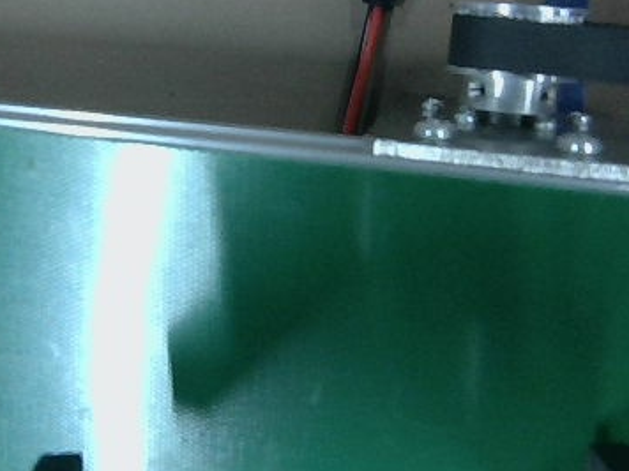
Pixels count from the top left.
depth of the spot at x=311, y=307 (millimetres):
153
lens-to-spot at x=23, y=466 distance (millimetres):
176
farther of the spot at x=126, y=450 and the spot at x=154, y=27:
spot at x=154, y=27
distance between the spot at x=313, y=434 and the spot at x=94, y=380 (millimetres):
46
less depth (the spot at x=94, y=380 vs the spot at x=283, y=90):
spot at x=94, y=380
